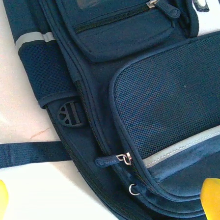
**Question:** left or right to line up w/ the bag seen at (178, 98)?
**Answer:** right

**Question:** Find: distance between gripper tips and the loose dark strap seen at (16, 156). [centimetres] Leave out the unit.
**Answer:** 14.8

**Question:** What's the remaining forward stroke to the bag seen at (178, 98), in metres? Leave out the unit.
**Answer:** 0.127

